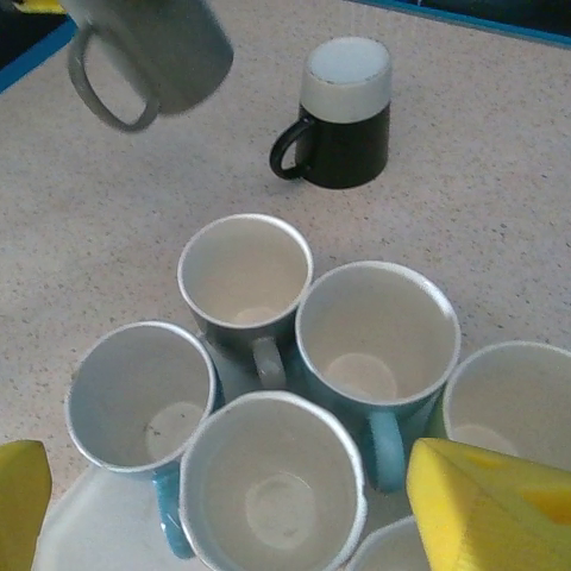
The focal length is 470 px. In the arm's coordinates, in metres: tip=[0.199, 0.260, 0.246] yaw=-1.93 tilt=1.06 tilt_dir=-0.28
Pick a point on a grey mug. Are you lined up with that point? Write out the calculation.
Grey mug: at (150, 54)
Spot straight below the gripper: (283, 555)
Gap right in the picture: about -0.053 m
Gap up in the picture: about 0.262 m
Picture right, in the arm's axes = (cos(yaw), sin(yaw)) = (cos(-1.93), sin(-1.93)) = (-0.352, -0.936)
Picture up, in the arm's axes = (-sin(yaw), cos(yaw)) = (0.936, -0.352)
Move = gap right * picture right + gap up * picture up = -0.053 * (-0.352, -0.936) + 0.262 * (0.936, -0.352) = (0.264, -0.043) m
Target = tip + move = (0.199, 0.260) + (0.264, -0.043) = (0.463, 0.217) m
Distance to move = sqrt(0.264^2 + (-0.043)^2) = 0.267 m
Lined up (within 0.02 m)? 0.267 >= 0.02, so no
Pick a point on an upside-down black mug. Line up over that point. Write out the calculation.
Upside-down black mug: at (346, 113)
Spot straight below the gripper: (283, 555)
Gap right in the picture: about 0.078 m
Gap up in the picture: about 0.299 m
Picture right, in the arm's axes = (cos(yaw), sin(yaw)) = (cos(-1.93), sin(-1.93)) = (-0.352, -0.936)
Picture up, in the arm's axes = (-sin(yaw), cos(yaw)) = (0.936, -0.352)
Move = gap right * picture right + gap up * picture up = 0.078 * (-0.352, -0.936) + 0.299 * (0.936, -0.352) = (0.252, -0.178) m
Target = tip + move = (0.199, 0.260) + (0.252, -0.178) = (0.451, 0.082) m
Distance to move = sqrt(0.252^2 + (-0.178)^2) = 0.309 m
Lined up before moving (within 0.02 m)? 0.309 >= 0.02, so no
